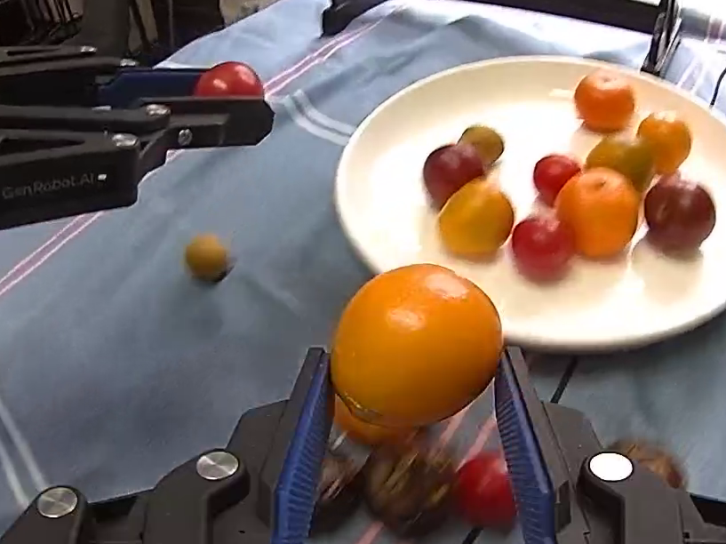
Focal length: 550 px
is the white plate near (636, 300) left or right of the orange fruit near (414, 348) in this picture?
=> right
Is the orange fruit near (414, 348) too wide for the robot's fingers, which open to 70 millimeters? Yes or no?
=> no
Is the white plate near (636, 300) supposed to come closer to the camera or go farther from the camera to get to the orange fruit near (414, 348)?
=> closer
